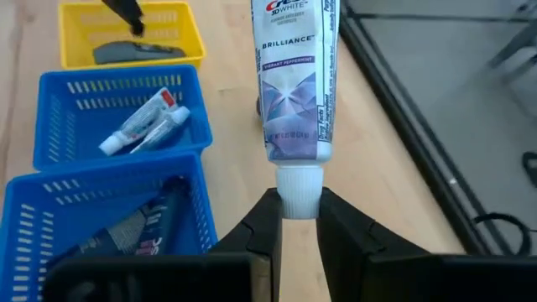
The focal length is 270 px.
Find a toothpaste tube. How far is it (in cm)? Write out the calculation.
Pixel: (295, 23)
Edge pixels: (260, 109), (334, 109)
Size in pixels = 334 − 260 = 74 px
Real size ≈ 2.6 cm
Depth = focal length × real size / size in pixels = 270 × 2.6 / 74 = 9.5 cm
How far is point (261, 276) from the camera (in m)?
0.04
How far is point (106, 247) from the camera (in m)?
0.24
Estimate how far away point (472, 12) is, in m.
2.67
